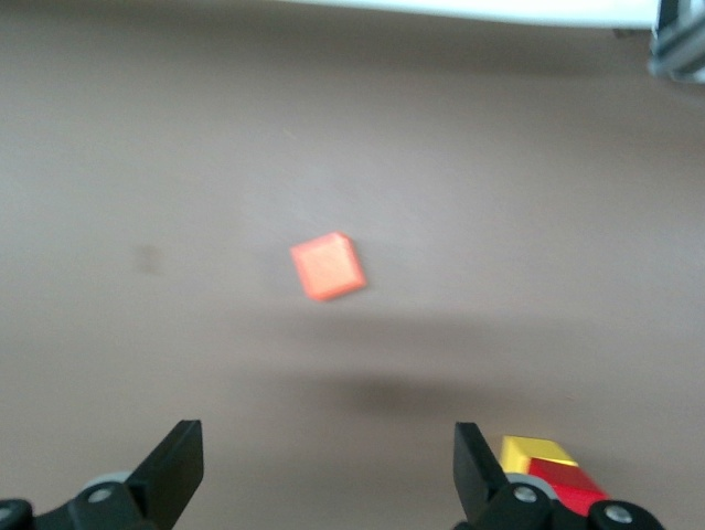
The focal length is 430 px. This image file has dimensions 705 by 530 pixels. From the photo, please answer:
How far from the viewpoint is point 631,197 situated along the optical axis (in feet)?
1.386

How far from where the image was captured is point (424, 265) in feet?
1.416

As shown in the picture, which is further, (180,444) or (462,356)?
(462,356)

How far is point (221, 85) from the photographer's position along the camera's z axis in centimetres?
43.7

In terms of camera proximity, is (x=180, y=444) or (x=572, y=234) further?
(x=572, y=234)

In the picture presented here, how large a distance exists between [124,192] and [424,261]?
1.040 feet

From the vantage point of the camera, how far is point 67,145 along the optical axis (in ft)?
1.458

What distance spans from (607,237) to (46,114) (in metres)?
0.588

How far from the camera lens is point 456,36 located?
427 mm

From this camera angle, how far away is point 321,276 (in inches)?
15.29

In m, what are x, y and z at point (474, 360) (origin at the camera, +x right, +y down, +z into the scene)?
(0.124, 0.097, 0.431)

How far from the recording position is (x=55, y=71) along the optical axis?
1.455 ft

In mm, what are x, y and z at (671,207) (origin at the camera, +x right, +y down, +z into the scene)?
(319, -58, 421)

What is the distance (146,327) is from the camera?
444mm

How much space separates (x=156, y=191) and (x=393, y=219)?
24.6cm

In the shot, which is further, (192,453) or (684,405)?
(684,405)

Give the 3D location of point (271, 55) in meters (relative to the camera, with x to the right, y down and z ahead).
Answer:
(-0.082, -0.212, 0.435)

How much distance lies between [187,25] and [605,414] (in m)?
0.581

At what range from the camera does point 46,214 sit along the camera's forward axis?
0.446 metres

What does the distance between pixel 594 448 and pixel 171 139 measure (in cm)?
53.5

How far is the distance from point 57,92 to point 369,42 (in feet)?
1.067
